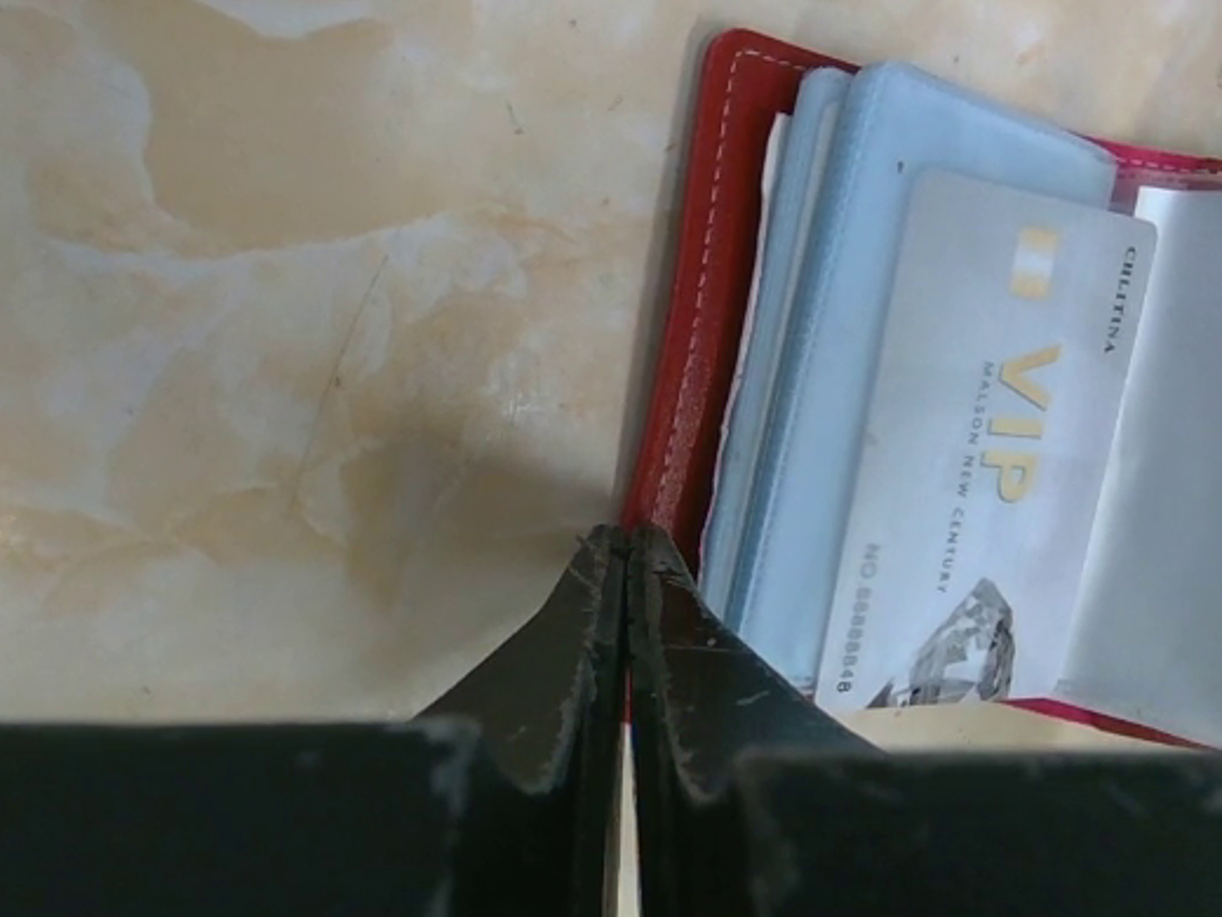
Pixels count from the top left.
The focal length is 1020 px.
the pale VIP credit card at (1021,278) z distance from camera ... 15.8 cm
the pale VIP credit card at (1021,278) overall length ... 8.3 cm
